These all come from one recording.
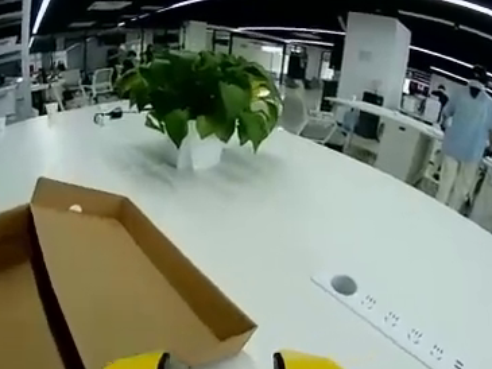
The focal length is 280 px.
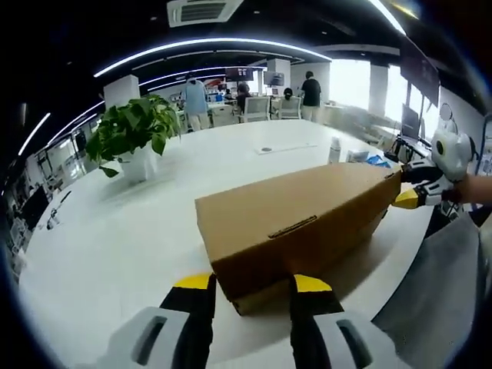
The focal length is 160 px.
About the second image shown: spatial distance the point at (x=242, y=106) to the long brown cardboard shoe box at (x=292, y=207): 108.6 inches.
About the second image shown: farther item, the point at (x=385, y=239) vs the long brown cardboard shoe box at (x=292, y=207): The point at (x=385, y=239).
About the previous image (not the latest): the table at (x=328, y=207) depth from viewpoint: 22.6 inches.
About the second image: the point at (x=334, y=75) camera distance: 137.5 inches.
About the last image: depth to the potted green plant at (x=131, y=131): 13.0 inches.
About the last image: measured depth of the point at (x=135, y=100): 12.0 inches.
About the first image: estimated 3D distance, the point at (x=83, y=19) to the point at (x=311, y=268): 282.4 inches.
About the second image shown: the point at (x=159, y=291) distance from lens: 7.6 inches.
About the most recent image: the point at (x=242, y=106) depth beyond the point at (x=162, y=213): 80.3 inches.
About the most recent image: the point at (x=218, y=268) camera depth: 3.5 inches.
